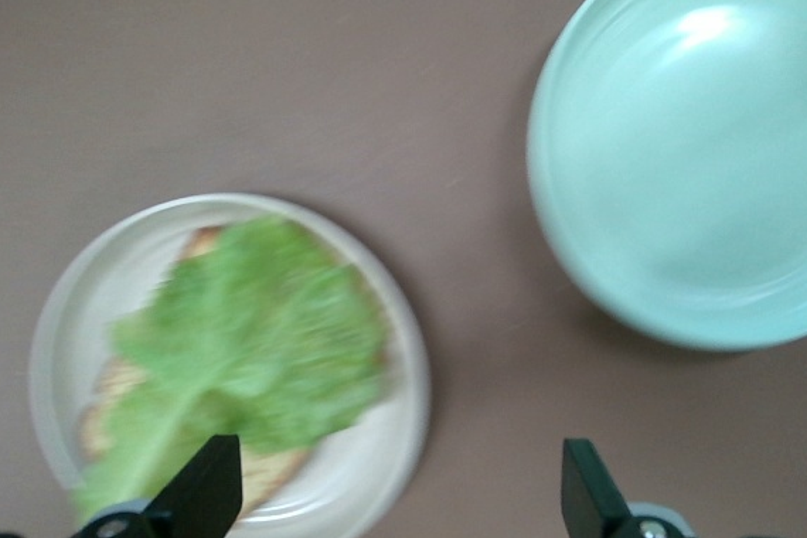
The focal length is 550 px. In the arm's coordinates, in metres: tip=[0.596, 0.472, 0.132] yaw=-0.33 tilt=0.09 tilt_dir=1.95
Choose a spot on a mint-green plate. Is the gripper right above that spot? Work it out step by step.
Mint-green plate: pixel (712, 125)
Where the gripper would land: (436, 348)
Error right in the image ≈ 0.144 m
Error up in the image ≈ 0.117 m
Image right, in the arm's axes = (cos(yaw), sin(yaw)) = (cos(-0.33), sin(-0.33)) = (0.946, -0.324)
Image up, in the arm's axes = (-sin(yaw), cos(yaw)) = (0.324, 0.946)
Move = error right * image right + error up * image up = 0.144 * (0.946, -0.324) + 0.117 * (0.324, 0.946) = (0.174, 0.064) m
Goal = tip + move = (0.596, 0.472) + (0.174, 0.064) = (0.770, 0.536) m
Length of the move = sqrt(0.174^2 + 0.064^2) = 0.185 m
Lined up (within 0.02 m)? 0.185 >= 0.02, so no
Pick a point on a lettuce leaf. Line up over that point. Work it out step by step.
Lettuce leaf: pixel (259, 340)
Where the gripper would land: (436, 348)
Error right in the image ≈ -0.081 m
Error up in the image ≈ 0.015 m
Image right, in the arm's axes = (cos(yaw), sin(yaw)) = (cos(-0.33), sin(-0.33)) = (0.946, -0.324)
Image up, in the arm's axes = (-sin(yaw), cos(yaw)) = (0.324, 0.946)
Move = error right * image right + error up * image up = -0.081 * (0.946, -0.324) + 0.015 * (0.324, 0.946) = (-0.072, 0.040) m
Goal = tip + move = (0.596, 0.472) + (-0.072, 0.040) = (0.524, 0.512) m
Length of the move = sqrt((-0.072)^2 + 0.040^2) = 0.082 m
Already lined up (within 0.02 m)? 0.082 >= 0.02, so no
